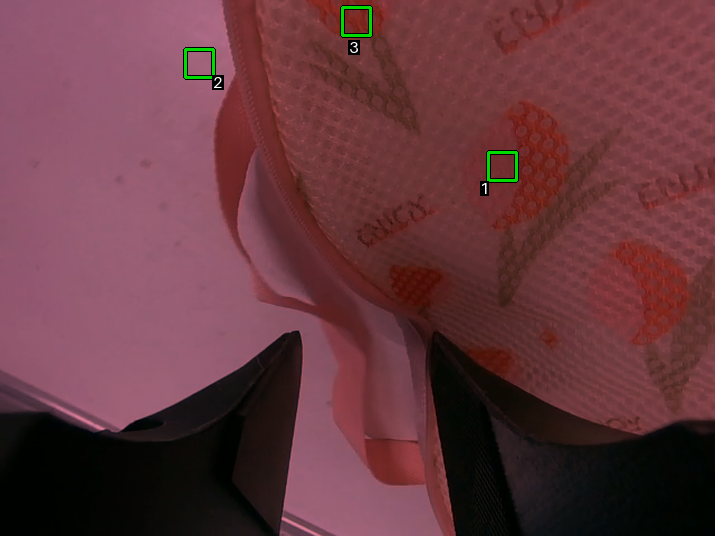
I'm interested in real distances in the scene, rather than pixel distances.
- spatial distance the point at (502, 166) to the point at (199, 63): 90 mm
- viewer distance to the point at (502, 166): 112 mm
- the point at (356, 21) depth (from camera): 100 mm
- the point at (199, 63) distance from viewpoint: 125 mm
